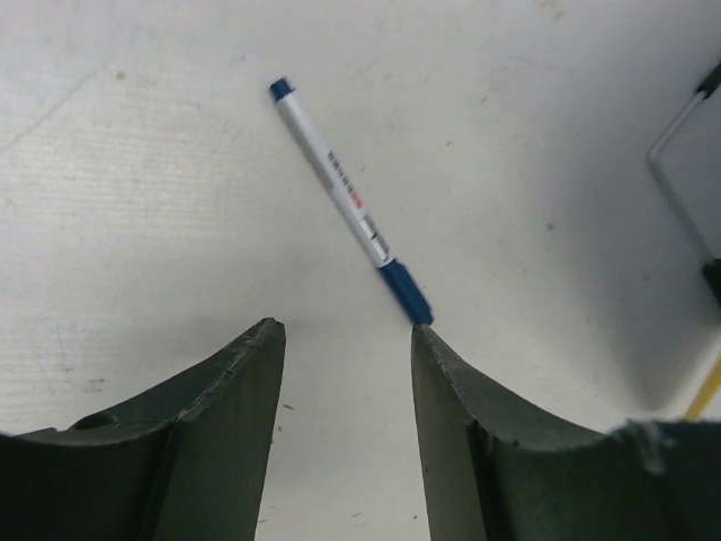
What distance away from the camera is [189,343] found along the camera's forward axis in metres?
0.220

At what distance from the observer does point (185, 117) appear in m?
0.212

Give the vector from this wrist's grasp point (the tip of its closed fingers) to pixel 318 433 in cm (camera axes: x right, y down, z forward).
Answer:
(-1.7, 6.5, 9.9)

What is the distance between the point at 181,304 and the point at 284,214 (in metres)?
0.062

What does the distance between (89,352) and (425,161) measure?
0.183m

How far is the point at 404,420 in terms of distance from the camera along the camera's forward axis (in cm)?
26.8

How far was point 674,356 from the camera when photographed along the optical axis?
0.351m

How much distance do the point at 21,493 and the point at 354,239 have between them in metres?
0.210

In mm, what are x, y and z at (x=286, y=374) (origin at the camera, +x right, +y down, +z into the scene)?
(-36, 51, 240)

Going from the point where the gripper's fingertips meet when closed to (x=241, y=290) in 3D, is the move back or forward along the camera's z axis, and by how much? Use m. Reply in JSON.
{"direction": "forward", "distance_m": 0.079}

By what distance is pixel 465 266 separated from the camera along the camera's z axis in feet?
0.900

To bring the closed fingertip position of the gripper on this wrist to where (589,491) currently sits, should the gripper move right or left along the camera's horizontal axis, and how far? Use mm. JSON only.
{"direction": "right", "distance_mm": 22}

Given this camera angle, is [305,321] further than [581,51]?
No

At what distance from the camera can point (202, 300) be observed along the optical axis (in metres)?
0.221

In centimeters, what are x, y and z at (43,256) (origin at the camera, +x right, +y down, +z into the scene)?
(-12.8, -0.6, 19.6)

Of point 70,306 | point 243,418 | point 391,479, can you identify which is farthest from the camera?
point 391,479

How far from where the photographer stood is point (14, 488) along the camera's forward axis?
4.2 centimetres

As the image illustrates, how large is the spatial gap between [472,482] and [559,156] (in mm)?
273

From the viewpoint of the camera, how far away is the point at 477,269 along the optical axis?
27.7cm

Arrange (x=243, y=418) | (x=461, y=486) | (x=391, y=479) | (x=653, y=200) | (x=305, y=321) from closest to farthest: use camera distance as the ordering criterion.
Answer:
1. (x=461, y=486)
2. (x=243, y=418)
3. (x=305, y=321)
4. (x=391, y=479)
5. (x=653, y=200)

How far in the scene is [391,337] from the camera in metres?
0.260

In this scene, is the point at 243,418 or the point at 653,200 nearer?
the point at 243,418

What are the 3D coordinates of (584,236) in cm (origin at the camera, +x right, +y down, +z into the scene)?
(14.2, -2.2, 30.7)

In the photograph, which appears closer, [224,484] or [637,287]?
[224,484]

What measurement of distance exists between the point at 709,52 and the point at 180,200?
14.42 inches

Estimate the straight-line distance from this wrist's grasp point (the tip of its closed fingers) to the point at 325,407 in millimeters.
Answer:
113

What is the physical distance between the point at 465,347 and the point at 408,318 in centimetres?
4.2
